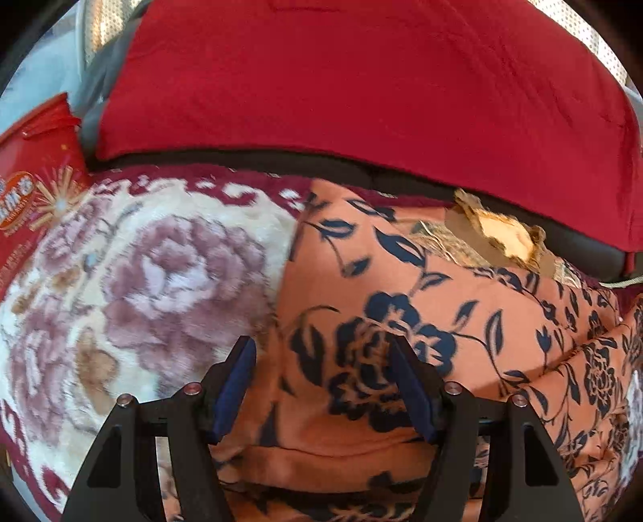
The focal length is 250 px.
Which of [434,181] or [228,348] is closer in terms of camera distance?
[228,348]

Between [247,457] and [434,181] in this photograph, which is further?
[434,181]

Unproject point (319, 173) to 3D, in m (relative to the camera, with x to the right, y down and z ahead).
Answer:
(-0.002, -0.127, 0.291)

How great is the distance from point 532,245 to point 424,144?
0.175 m

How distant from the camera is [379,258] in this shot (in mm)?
154

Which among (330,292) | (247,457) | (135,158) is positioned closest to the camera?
(247,457)

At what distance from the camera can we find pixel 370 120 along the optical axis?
0.237 meters

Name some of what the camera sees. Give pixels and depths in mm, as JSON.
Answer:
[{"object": "red cushion", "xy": [362, 80], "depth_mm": 201}, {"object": "flowered blanket", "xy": [132, 261], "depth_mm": 172}]

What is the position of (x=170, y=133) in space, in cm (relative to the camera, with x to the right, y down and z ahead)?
(-22.2, -20.9, 27.1)

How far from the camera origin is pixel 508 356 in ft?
0.385

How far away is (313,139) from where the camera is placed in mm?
267

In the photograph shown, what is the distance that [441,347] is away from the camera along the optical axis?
5.07 inches

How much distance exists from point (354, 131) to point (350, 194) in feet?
0.442

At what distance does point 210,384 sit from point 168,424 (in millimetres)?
24

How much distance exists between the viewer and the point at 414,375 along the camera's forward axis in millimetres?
83

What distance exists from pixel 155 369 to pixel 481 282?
0.235m

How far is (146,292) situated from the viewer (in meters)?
0.160

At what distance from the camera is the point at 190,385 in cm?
7.3
